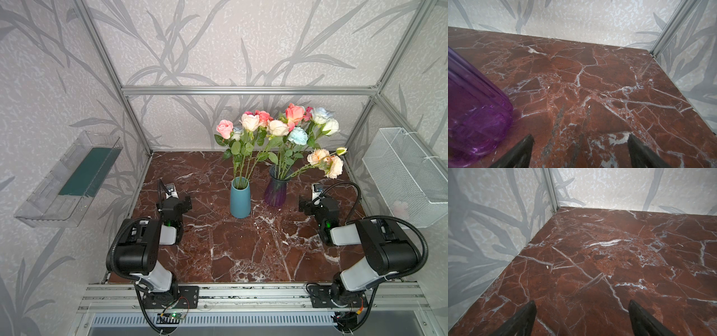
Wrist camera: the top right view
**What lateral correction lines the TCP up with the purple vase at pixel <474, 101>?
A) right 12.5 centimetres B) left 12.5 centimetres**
B)

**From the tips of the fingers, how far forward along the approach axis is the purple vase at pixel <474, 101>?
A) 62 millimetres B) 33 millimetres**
B)

